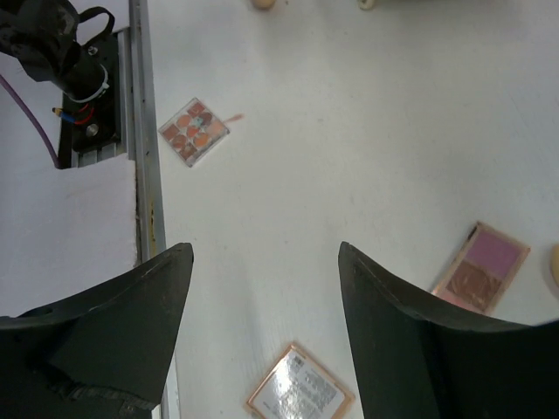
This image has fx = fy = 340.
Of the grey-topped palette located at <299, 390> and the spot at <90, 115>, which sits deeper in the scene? The spot at <90, 115>
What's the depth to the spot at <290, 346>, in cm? 30.5 cm
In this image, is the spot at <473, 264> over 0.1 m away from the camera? Yes
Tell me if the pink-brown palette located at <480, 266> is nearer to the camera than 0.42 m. Yes
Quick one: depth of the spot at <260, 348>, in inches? 12.6 in
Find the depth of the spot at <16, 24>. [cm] 35.3 cm
